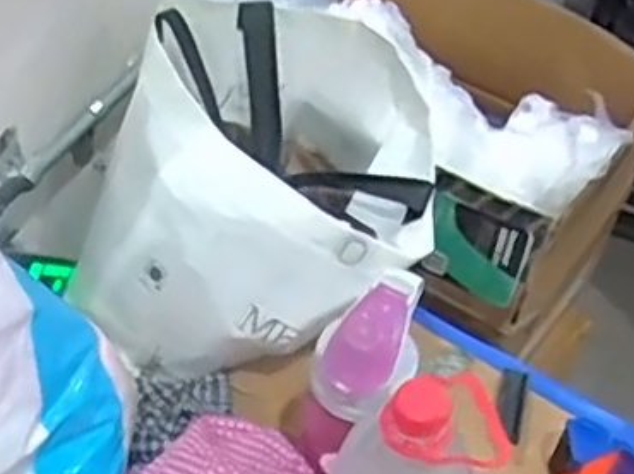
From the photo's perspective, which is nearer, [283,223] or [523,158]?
[283,223]

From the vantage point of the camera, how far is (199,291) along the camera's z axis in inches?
31.73

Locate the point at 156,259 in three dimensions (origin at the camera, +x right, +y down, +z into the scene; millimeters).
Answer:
(-133, 19, 813)

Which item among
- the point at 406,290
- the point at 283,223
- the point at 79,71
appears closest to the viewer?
the point at 406,290

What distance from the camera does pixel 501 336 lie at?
40.52 inches

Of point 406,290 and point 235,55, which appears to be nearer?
point 406,290

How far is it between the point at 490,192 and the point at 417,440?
1.413 ft

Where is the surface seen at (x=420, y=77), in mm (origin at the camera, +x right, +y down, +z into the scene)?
(104, -163, 1045)

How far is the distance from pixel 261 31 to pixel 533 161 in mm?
288

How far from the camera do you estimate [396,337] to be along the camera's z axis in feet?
2.146

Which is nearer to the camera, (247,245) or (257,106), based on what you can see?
(247,245)

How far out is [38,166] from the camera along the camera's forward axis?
898 mm

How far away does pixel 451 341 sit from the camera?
0.954 m

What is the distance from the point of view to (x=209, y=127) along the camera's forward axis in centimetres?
80.4

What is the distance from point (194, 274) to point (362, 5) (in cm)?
51.6

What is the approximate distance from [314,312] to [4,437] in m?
0.274

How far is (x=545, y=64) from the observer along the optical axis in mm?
1225

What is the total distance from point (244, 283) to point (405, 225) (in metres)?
0.147

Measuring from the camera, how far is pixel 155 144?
797mm

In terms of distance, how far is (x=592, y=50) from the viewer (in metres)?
1.157

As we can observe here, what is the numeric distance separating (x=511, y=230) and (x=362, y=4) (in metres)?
0.378

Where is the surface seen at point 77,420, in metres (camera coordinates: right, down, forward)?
(-0.169, 0.130, 0.683)

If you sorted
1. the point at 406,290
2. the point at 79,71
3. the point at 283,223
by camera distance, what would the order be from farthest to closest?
the point at 79,71, the point at 283,223, the point at 406,290
